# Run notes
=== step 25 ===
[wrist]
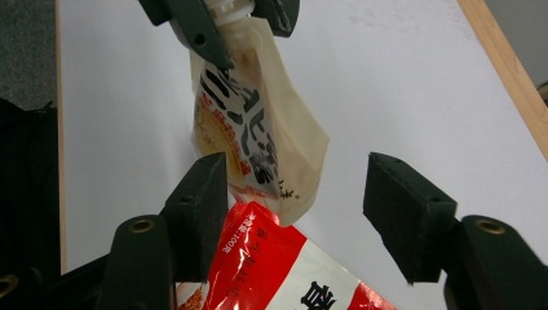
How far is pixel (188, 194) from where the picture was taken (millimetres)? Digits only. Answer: 72
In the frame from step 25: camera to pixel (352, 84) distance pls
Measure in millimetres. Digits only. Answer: 312
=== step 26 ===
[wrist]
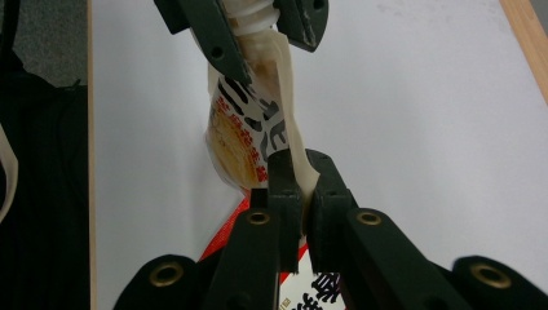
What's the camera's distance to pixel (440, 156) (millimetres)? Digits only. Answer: 290
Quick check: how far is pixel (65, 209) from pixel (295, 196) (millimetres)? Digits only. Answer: 309
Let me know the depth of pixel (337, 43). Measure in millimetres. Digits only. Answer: 311
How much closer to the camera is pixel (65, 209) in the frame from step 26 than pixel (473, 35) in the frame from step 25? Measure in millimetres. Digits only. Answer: 97
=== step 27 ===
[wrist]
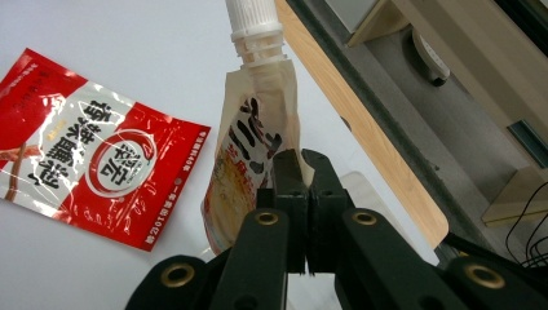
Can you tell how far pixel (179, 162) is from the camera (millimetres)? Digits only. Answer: 323
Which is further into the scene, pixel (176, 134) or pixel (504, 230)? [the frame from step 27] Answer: pixel (504, 230)
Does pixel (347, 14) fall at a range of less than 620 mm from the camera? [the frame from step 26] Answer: Yes
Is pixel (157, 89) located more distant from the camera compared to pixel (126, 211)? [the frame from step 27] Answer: Yes
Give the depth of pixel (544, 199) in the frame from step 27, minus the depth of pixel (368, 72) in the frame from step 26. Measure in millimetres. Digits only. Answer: 847
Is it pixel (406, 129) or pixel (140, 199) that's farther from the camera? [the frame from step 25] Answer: pixel (406, 129)
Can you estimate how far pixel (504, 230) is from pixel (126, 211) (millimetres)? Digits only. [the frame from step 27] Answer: 1722
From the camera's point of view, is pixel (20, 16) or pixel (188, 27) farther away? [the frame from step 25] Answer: pixel (20, 16)
